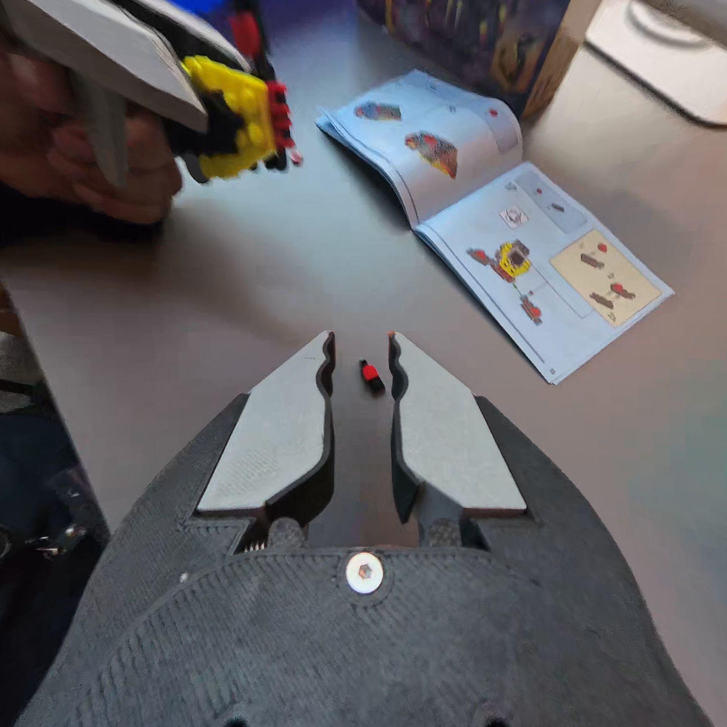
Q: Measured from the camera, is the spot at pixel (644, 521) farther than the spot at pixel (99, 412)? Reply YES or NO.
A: NO.
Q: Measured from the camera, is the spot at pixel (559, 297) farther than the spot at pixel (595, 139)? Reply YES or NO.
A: NO.
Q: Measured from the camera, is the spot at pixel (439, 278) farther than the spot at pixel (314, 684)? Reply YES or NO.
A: YES.
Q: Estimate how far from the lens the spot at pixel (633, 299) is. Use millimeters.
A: 191 mm.
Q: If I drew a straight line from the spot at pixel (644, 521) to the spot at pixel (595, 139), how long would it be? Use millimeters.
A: 265 mm.
